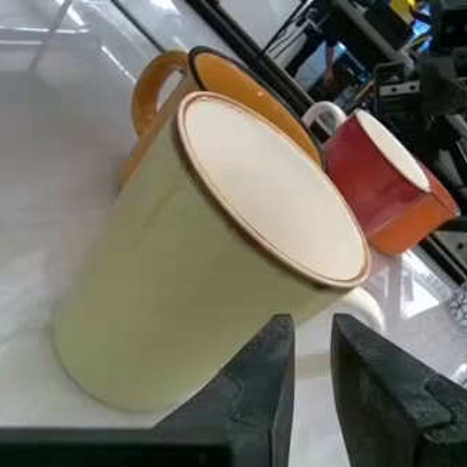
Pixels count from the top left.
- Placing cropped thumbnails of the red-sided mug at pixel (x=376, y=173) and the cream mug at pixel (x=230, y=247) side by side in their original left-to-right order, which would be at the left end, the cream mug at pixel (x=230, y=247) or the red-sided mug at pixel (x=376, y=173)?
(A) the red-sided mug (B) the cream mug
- (B) the cream mug
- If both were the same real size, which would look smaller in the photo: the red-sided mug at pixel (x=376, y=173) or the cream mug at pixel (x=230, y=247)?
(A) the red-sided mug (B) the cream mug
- (A) the red-sided mug
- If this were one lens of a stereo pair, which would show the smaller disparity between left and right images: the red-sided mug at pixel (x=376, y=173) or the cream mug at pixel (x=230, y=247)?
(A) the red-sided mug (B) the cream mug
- (A) the red-sided mug
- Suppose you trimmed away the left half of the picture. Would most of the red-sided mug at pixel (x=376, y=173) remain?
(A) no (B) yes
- (B) yes
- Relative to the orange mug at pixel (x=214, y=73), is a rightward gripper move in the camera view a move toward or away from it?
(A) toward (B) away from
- (B) away from
